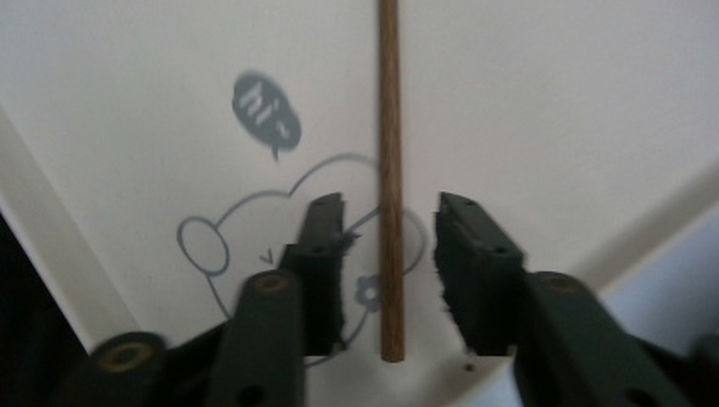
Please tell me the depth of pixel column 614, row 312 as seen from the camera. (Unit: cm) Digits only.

13.0

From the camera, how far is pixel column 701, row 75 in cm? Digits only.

13.6

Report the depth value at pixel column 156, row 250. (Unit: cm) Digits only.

12.6

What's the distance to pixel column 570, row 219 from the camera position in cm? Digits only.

13.1

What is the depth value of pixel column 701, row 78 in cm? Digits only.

13.6

